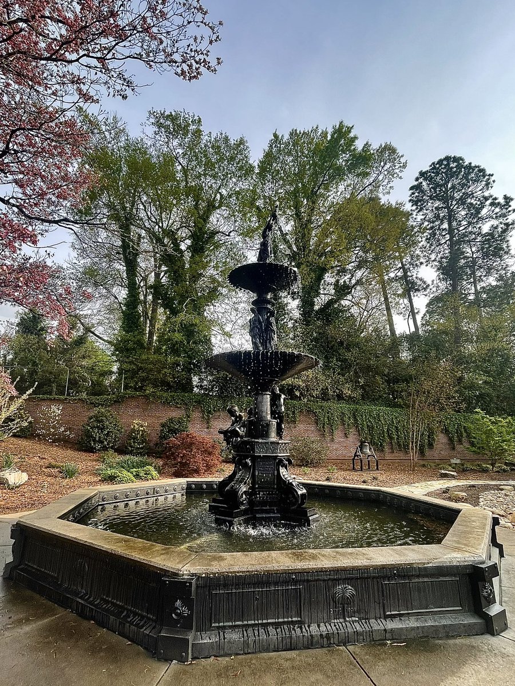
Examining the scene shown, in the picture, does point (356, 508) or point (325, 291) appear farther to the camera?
point (325, 291)

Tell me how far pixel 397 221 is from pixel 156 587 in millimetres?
21539

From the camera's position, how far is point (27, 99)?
15.0 feet

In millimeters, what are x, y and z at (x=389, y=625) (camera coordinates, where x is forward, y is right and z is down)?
(2205, 826, 1772)

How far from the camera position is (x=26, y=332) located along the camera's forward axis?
1991 cm

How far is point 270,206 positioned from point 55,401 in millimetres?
15053

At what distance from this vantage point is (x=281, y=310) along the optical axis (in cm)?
1780

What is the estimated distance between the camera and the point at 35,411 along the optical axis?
45.6 ft

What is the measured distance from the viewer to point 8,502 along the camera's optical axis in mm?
6711

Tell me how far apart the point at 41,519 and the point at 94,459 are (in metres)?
9.56

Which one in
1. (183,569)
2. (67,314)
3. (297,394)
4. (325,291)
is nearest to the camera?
(183,569)

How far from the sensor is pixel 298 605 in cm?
218

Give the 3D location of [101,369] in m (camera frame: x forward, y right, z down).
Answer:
(17.20, -7.62, 1.30)

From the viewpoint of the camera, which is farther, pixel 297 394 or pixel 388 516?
pixel 297 394

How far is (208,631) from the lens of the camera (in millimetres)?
2080

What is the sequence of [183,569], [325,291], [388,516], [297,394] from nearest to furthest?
[183,569] < [388,516] < [297,394] < [325,291]

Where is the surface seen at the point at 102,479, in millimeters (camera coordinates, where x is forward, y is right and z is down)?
(8430, -3706, 3281)

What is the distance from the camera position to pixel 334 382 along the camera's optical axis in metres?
16.6

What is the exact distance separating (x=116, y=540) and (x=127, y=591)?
0.40 metres

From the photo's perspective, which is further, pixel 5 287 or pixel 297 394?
pixel 297 394

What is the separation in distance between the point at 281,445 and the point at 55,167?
5.21 metres

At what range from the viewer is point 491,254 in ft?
83.3

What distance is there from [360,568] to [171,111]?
23.2 m
